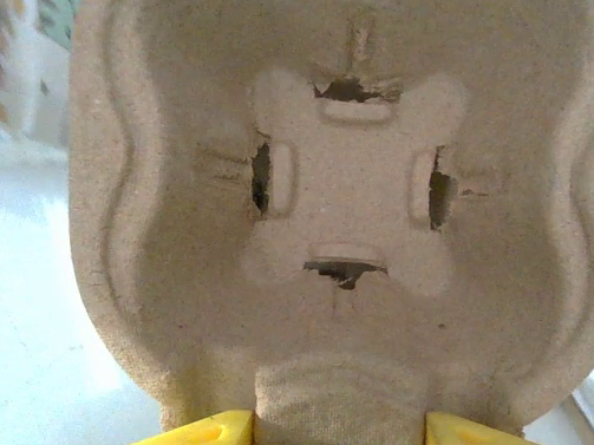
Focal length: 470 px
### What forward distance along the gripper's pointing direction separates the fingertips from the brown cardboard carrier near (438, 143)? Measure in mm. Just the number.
39

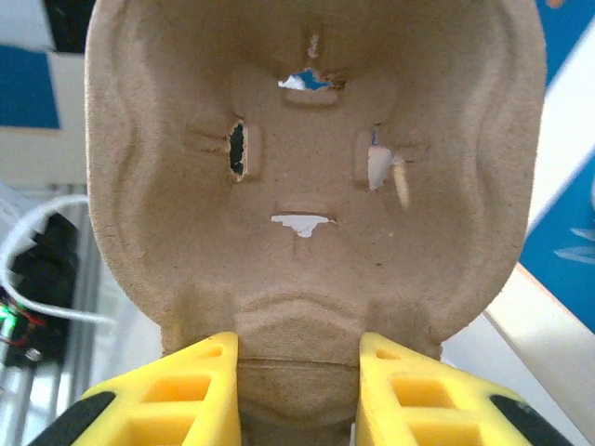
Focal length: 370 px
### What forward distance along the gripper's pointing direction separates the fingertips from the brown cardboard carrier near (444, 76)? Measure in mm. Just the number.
29

